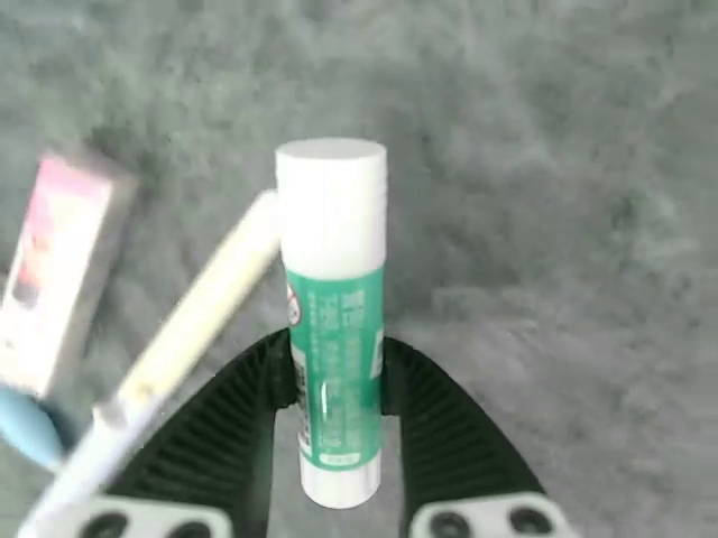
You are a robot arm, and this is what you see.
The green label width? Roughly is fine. 0.02 m
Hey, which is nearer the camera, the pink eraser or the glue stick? the glue stick
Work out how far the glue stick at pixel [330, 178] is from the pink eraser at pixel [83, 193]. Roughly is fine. 0.06 m
